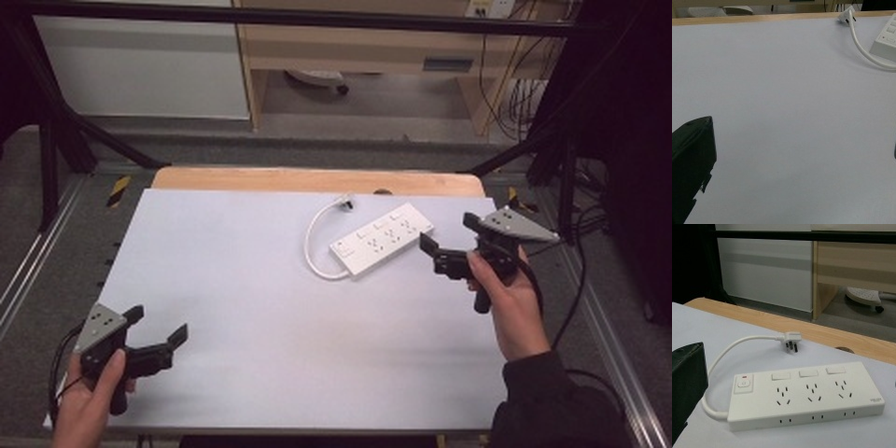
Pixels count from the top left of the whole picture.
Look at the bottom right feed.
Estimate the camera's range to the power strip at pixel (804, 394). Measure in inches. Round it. 11 in
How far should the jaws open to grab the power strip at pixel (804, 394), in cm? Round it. 8 cm
